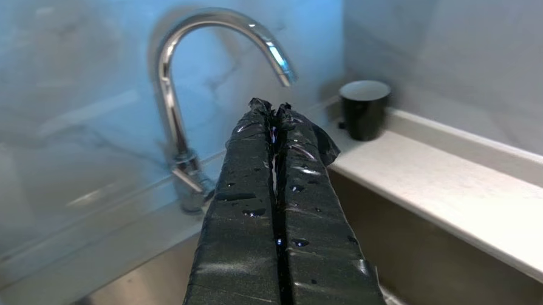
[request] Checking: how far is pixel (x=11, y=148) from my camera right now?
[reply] Roughly 52.0 centimeters from the viewpoint.
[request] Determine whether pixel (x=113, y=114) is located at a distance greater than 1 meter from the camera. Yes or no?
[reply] no
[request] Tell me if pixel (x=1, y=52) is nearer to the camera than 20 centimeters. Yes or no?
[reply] no
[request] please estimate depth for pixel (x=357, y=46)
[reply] Somewhere near 83.1 centimeters.
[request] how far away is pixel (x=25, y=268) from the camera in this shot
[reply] About 57.0 centimeters from the camera.
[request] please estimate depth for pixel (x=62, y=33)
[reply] Looks like 51.2 centimeters.
